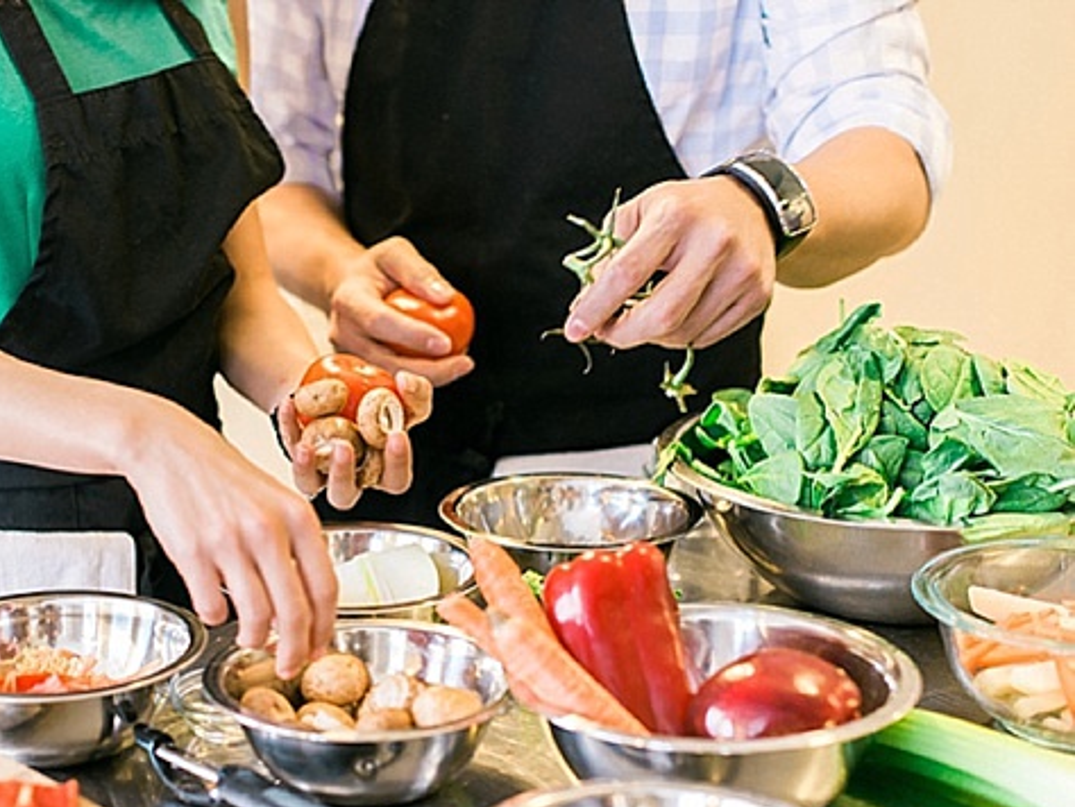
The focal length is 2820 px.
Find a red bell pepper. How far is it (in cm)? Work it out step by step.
Location: (624, 629)
Opposite edges: (583, 554), (679, 733)
Size in pixels = sqrt((679 - 583)^2 + (733 - 554)^2) = 203 px
Real size ≈ 10.7 cm
Depth = focal length * real size / size in pixels = 2820 * 10.7 / 203 = 148.6 cm
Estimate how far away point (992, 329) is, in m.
3.585
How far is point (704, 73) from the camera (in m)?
2.138
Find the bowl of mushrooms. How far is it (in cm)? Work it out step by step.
Location: (366, 710)
Opposite edges: (214, 701), (506, 703)
Size in pixels = sqrt((506 - 214)^2 + (703 - 701)^2) = 292 px
Real size ≈ 15.3 cm
Depth = focal length * real size / size in pixels = 2820 * 15.3 / 292 = 147.8 cm
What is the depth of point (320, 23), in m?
2.222
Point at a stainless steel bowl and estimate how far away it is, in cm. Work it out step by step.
Location: (758, 758)
Opposite edges: (563, 753), (917, 672)
Size in pixels = sqrt((917 - 563)^2 + (753 - 672)^2) = 363 px
Real size ≈ 18.2 cm
Depth = focal length * real size / size in pixels = 2820 * 18.2 / 363 = 141.4 cm
